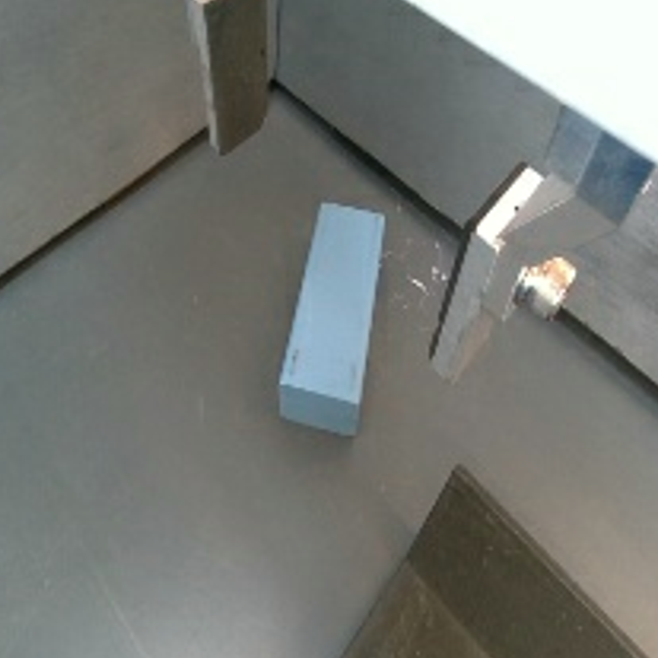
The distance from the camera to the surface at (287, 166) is 35.3 centimeters.
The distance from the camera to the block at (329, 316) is 26.1 centimeters.
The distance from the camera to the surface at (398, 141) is 33.8 centimeters.
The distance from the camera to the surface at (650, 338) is 27.2 centimeters.
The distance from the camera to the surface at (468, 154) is 31.7 centimeters.
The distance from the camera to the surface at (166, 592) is 21.8 centimeters.
